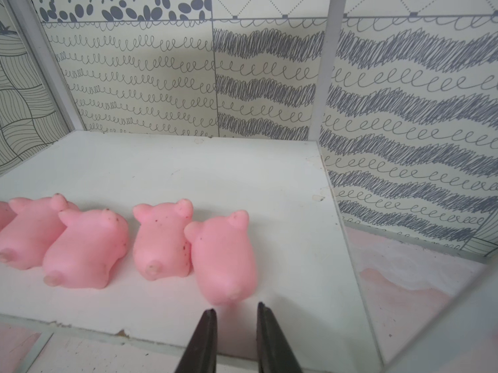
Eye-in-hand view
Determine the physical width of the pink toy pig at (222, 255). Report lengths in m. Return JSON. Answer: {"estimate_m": 0.029}
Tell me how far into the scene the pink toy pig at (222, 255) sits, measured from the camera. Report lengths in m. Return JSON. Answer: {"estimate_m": 0.101}
